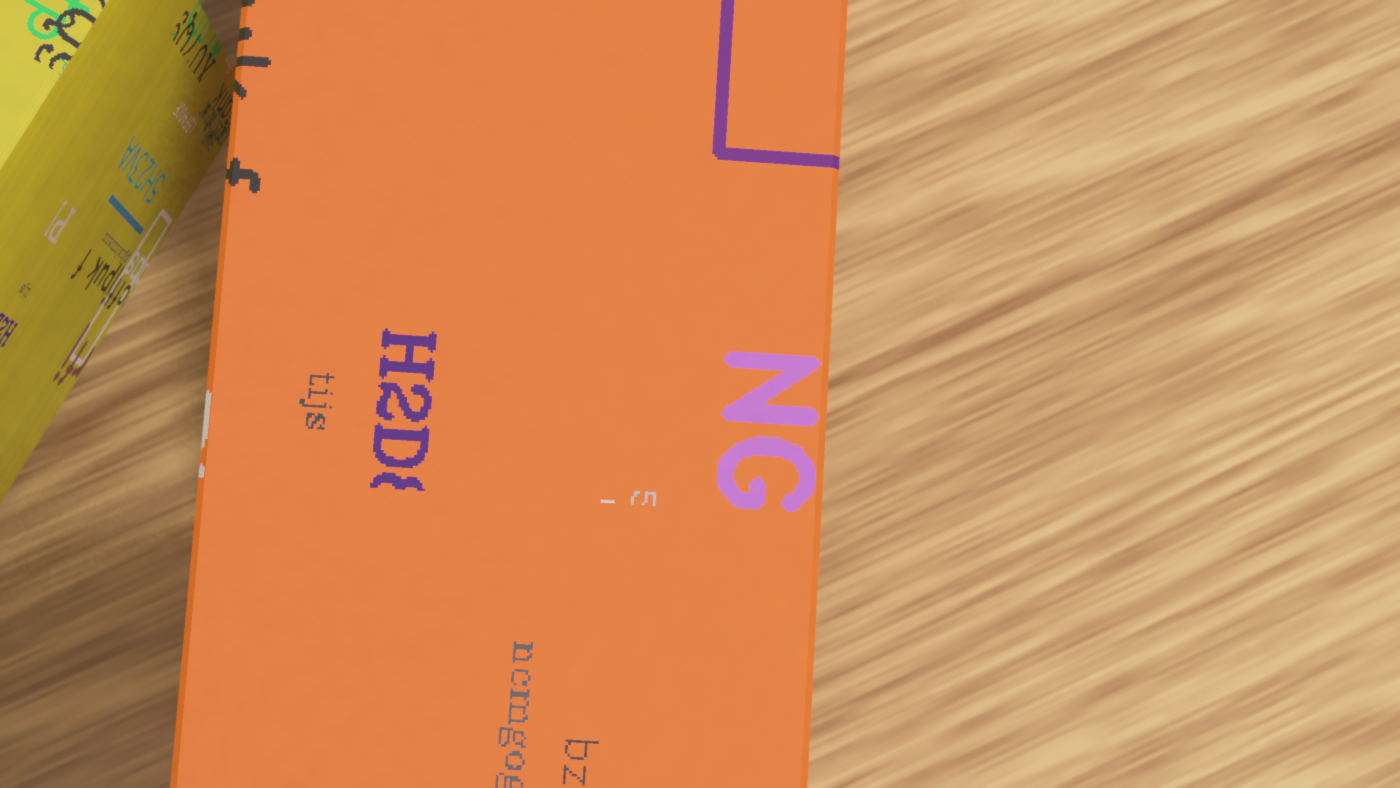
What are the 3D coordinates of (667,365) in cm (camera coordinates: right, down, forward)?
(-0.4, -0.3, 24.5)

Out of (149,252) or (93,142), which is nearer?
(93,142)

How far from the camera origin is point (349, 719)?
238mm

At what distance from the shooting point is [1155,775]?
1.043 ft

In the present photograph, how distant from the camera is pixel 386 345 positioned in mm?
243

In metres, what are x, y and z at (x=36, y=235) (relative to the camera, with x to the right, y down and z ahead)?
(-0.079, -0.019, 0.269)

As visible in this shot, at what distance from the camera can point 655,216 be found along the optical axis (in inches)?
9.72

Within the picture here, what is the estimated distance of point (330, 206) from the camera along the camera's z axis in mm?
245

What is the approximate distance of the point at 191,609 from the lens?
239mm

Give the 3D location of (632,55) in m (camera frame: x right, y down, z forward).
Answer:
(-0.007, -0.038, 0.249)

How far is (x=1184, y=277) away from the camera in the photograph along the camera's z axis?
32.8 cm

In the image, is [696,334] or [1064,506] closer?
[696,334]

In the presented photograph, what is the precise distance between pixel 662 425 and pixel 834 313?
0.282 feet

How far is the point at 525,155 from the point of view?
0.25m

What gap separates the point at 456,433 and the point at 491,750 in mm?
34

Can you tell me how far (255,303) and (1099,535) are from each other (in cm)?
13.5

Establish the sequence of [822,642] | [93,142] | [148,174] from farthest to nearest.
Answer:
[822,642], [148,174], [93,142]

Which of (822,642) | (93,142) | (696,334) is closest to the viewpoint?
(696,334)

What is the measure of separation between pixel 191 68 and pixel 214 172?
0.112ft

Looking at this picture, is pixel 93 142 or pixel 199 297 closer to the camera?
pixel 93 142

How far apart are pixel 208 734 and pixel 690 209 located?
0.08 meters

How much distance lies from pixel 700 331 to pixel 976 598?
0.301 ft

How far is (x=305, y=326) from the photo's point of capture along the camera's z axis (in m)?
0.24
